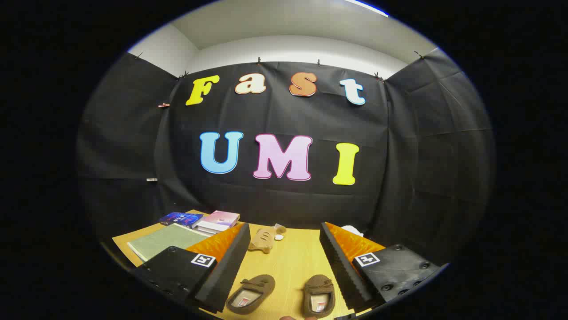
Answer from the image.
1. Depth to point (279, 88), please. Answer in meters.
0.894 m
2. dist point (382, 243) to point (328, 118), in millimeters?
1158 mm
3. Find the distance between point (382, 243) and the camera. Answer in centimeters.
78.9 cm
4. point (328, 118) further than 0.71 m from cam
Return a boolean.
true
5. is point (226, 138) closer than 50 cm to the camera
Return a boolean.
false
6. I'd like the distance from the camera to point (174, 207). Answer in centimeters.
89.0 cm
